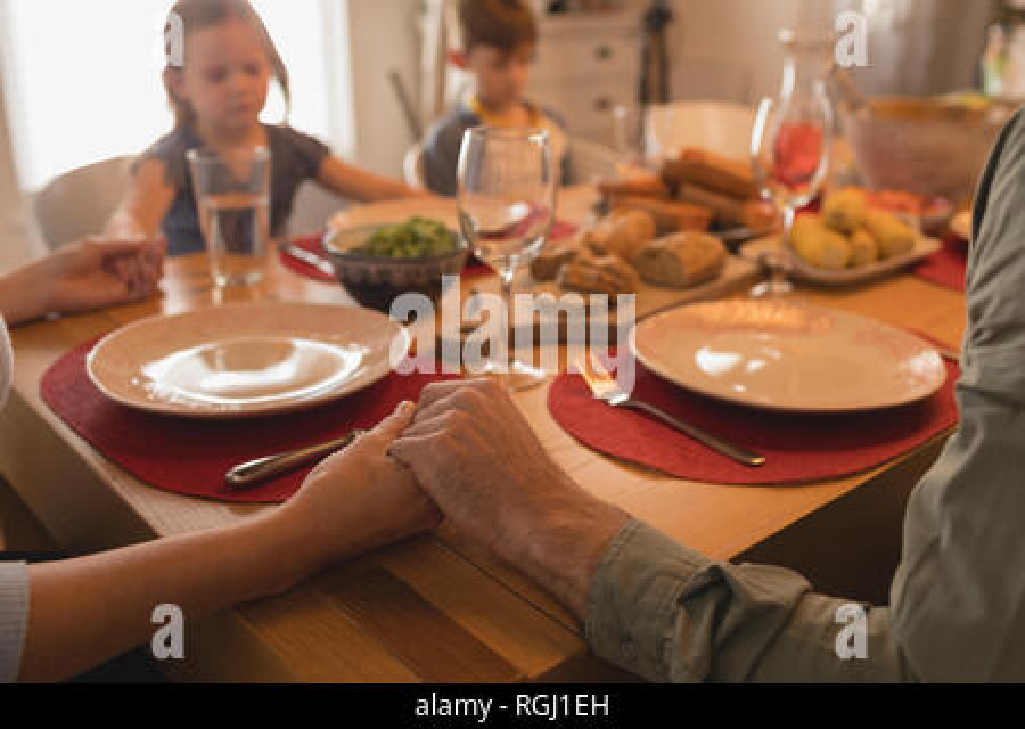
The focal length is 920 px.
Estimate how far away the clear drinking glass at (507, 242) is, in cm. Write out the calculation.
Opposite edges: (523, 130), (510, 385)
True size: about 24.6 cm
Apparent size = sqrt((523 - 510)^2 + (385 - 130)^2) = 255 px
Depth = focal length * true size / apparent size = 920 * 24.6 / 255 = 88.8 cm
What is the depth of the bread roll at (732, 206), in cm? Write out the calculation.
Opposite edges: (676, 196), (780, 221)
True size: about 17.0 cm
Apparent size = sqrt((780 - 676)^2 + (221 - 196)^2) = 107 px
Depth = focal length * true size / apparent size = 920 * 17.0 / 107 = 146.2 cm
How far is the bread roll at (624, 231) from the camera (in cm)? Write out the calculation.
Opposite edges: (584, 234), (656, 234)
True size: about 10.2 cm
Apparent size = 656 - 584 = 72 px
Depth = focal length * true size / apparent size = 920 * 10.2 / 72 = 130.3 cm
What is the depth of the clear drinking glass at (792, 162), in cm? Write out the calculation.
Opposite edges: (802, 30), (775, 292)
True size: about 33.7 cm
Apparent size = sqrt((802 - 775)^2 + (292 - 30)^2) = 263 px
Depth = focal length * true size / apparent size = 920 * 33.7 / 263 = 117.9 cm
